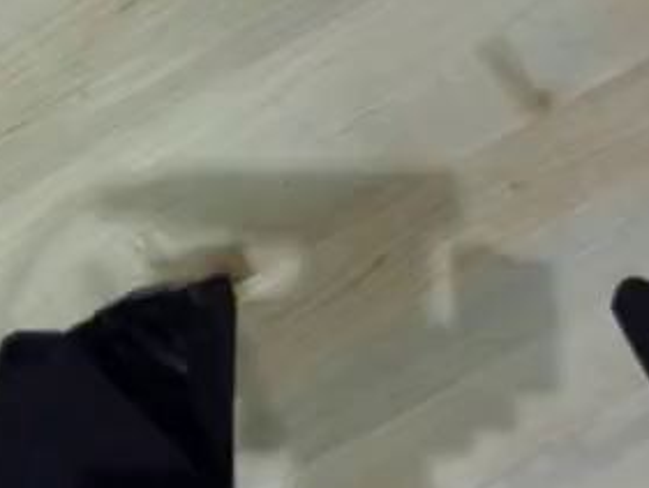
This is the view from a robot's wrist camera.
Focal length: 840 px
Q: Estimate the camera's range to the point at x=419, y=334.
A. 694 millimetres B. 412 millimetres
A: B.
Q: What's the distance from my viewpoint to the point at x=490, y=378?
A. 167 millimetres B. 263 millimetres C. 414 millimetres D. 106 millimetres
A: C.
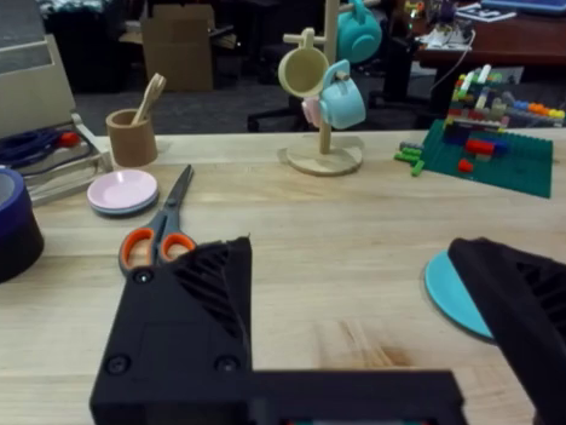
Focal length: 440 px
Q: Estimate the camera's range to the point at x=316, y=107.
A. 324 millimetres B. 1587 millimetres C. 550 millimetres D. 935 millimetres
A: C.
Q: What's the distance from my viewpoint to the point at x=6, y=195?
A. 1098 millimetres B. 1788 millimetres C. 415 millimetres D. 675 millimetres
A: C.
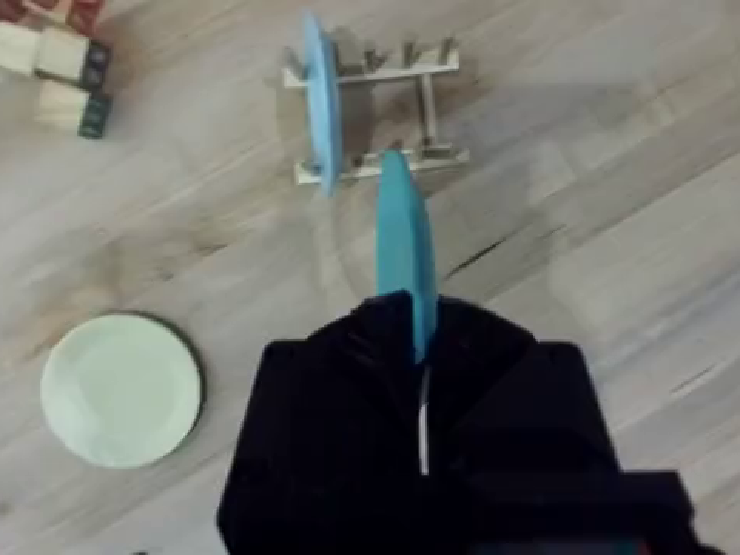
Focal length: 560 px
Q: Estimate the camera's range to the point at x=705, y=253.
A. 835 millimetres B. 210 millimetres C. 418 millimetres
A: C.
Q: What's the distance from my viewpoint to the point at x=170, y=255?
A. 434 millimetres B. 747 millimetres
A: A.
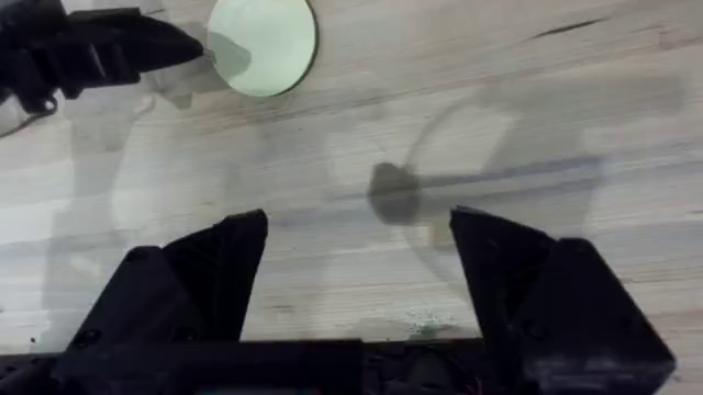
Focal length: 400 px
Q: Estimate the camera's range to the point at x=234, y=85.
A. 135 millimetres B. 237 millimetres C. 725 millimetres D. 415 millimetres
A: D.
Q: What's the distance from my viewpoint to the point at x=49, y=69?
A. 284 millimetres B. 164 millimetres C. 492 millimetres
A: A.
